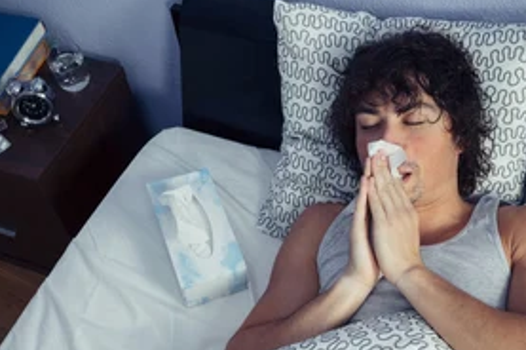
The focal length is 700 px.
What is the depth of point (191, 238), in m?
1.582
